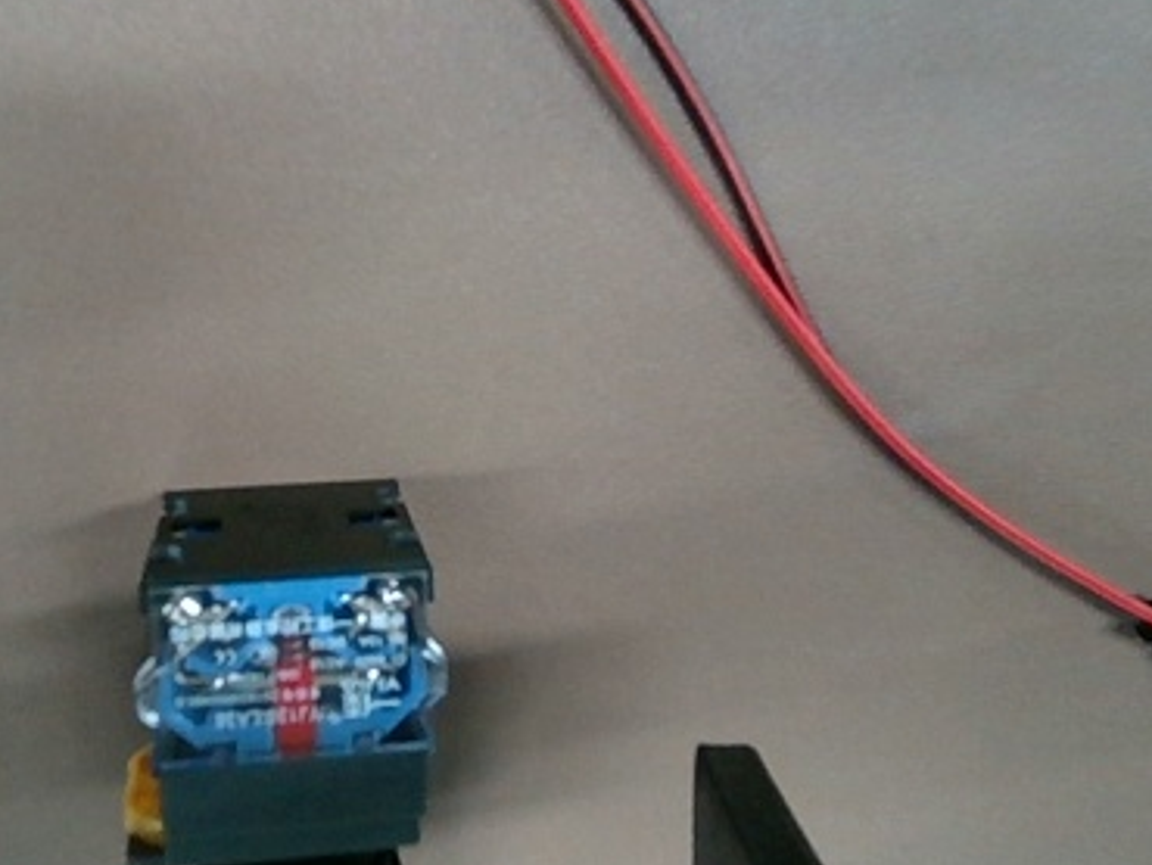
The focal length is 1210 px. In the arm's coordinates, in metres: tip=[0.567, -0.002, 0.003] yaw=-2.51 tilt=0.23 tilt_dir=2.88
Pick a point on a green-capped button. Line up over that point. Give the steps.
Green-capped button: pixel (291, 698)
Going straight down, the gripper lands at: (344, 777)
Gap right in the image ≈ -0.008 m
Gap up in the image ≈ 0.022 m
Image right, in the arm's axes = (cos(yaw), sin(yaw)) = (cos(-2.51), sin(-2.51)) = (-0.807, -0.590)
Image up, in the arm's axes = (-sin(yaw), cos(yaw)) = (0.590, -0.807)
Move = gap right × image right + gap up × image up = -0.008 × (-0.807, -0.590) + 0.022 × (0.590, -0.807) = (0.019, -0.013) m
Goal = tip + move = (0.567, -0.002) + (0.019, -0.013) = (0.586, -0.015) m
Length of the move = √(0.019² + (-0.013)²) = 0.023 m
Lined up to begin with (within 0.02 m)? 0.023 ≥ 0.02, so no
